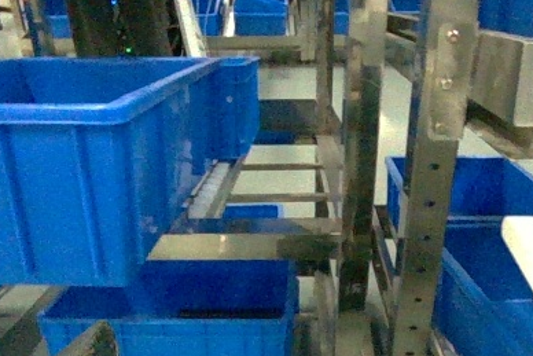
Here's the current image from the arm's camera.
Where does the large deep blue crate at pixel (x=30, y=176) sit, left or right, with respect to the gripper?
left
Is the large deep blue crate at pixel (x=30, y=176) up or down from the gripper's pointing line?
down
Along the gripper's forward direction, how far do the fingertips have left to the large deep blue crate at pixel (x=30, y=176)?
35.2cm
